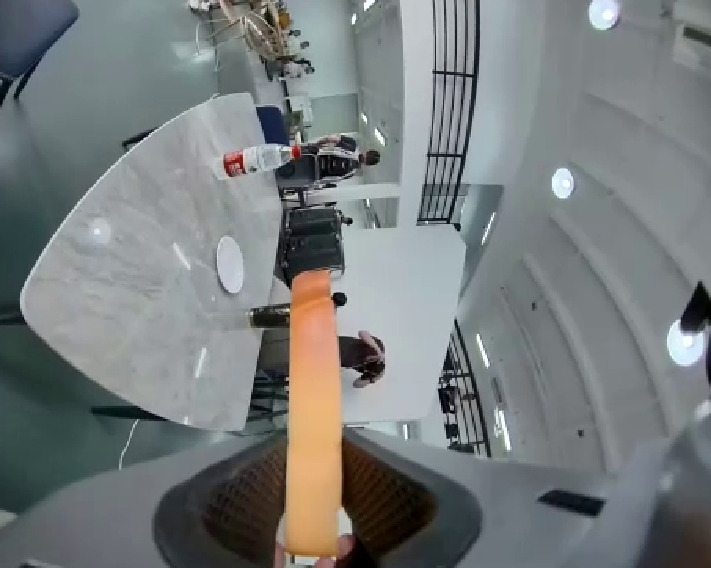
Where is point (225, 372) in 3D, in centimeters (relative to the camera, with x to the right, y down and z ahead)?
(-31.4, 21.5, 49.3)

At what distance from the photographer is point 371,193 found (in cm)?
464.7

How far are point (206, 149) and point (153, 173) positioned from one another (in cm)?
23.0

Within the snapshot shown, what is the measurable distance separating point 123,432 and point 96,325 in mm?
1015

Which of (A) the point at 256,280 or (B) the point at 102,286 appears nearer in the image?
(B) the point at 102,286

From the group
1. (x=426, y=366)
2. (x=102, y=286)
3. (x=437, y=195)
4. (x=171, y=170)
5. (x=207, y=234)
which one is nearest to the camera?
(x=102, y=286)

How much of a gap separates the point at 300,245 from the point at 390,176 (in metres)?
2.56

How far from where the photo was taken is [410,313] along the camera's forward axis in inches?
147.02

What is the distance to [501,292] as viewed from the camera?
6.48 metres

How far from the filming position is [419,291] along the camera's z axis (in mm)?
3996

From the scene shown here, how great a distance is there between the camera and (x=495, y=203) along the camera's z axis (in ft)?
17.51

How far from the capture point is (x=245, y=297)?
0.67 m

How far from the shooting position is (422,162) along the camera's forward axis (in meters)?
4.32

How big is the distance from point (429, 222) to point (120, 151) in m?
5.39

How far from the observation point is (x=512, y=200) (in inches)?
189.99

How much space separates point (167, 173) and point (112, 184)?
5.53 inches

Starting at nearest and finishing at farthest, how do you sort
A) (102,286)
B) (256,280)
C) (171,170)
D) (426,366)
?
(102,286) < (171,170) < (256,280) < (426,366)

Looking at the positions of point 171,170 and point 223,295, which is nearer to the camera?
point 171,170

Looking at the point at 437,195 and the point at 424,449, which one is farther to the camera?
the point at 437,195

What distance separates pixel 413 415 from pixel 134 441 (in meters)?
3.01

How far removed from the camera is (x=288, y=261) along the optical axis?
3603mm

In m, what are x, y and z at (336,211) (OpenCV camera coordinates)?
(-0.317, -1.332, 4.269)

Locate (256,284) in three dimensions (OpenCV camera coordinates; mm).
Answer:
(-344, -2, 783)
